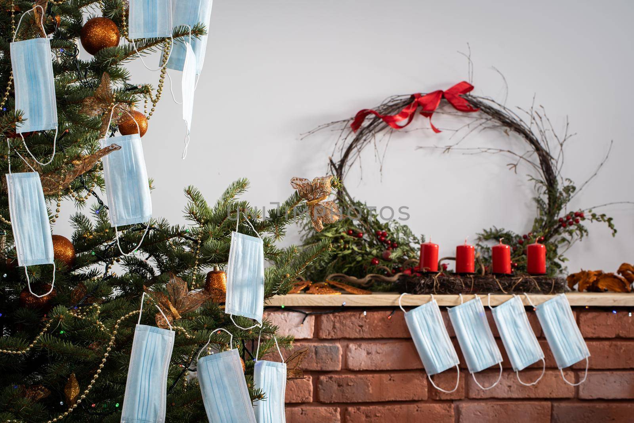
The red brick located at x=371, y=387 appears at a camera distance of 1.68 m.
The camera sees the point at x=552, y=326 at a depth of 1.72 m.
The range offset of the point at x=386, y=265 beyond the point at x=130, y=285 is 0.66 m.
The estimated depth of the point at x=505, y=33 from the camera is 2.15 m.
